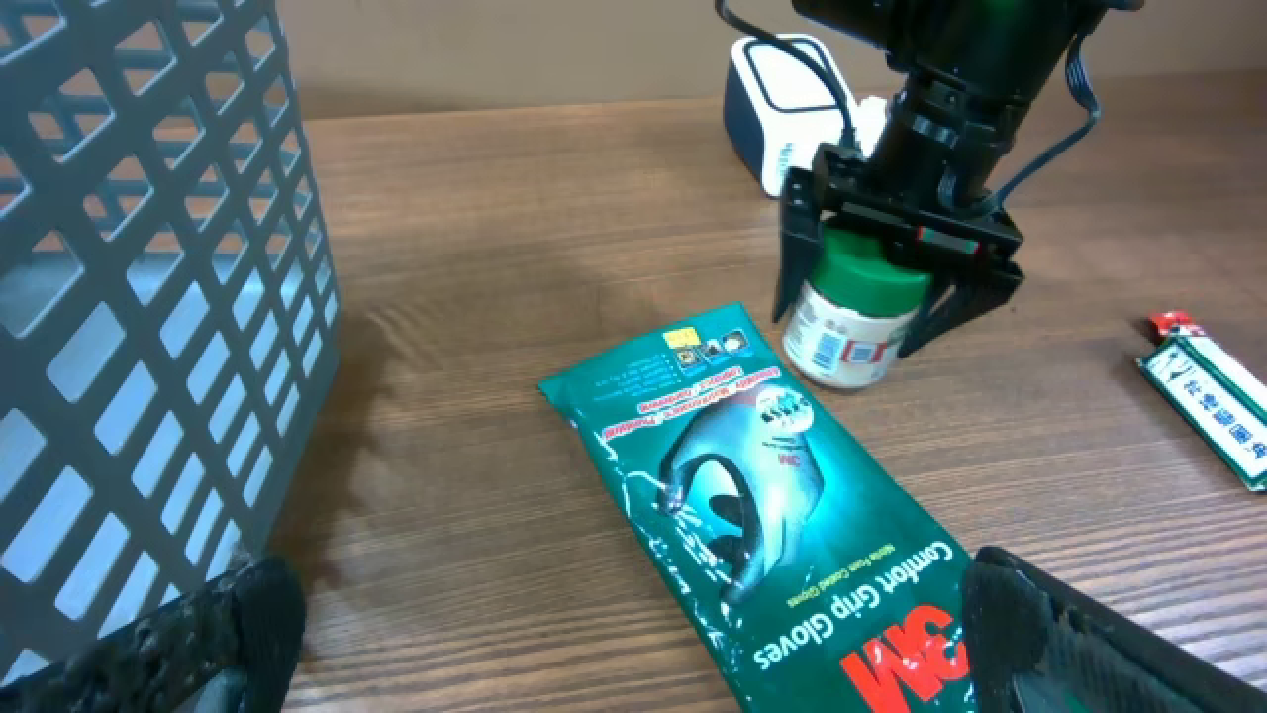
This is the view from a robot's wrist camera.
<question>Let's figure out how wide the bottle is.</question>
<answer>0.060 m</answer>
<question>closer one? the grey basket / the bottle</question>
<answer>The grey basket</answer>
<question>How far does the bottle at 860,300 sit from the grey basket at 169,290?</question>
<answer>0.296 m</answer>
